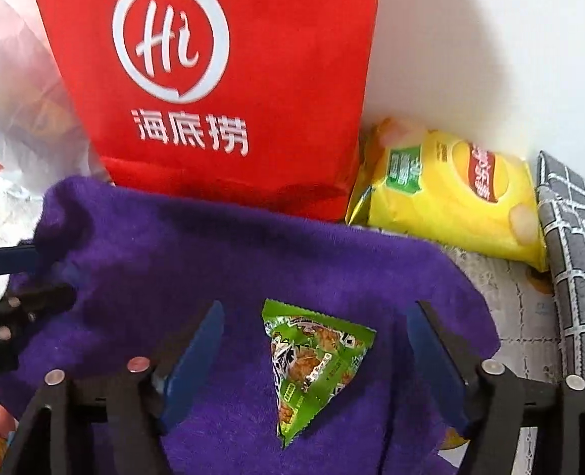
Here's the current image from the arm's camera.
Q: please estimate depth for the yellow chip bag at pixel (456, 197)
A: about 21cm
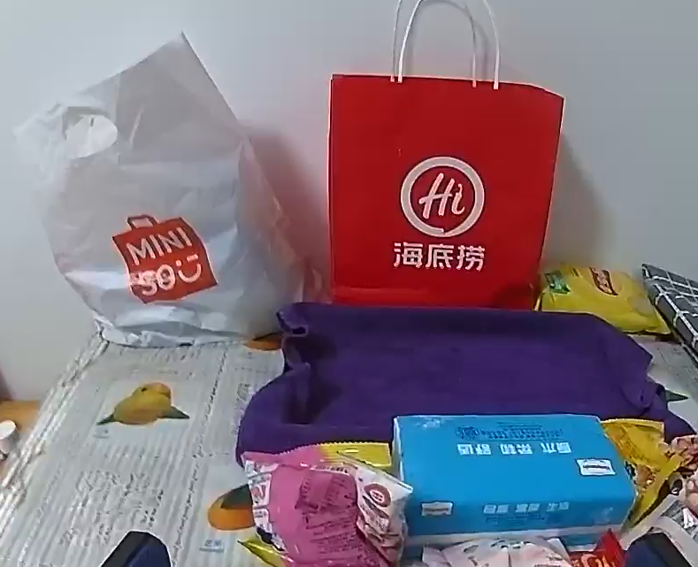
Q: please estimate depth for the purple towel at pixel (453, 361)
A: about 53cm
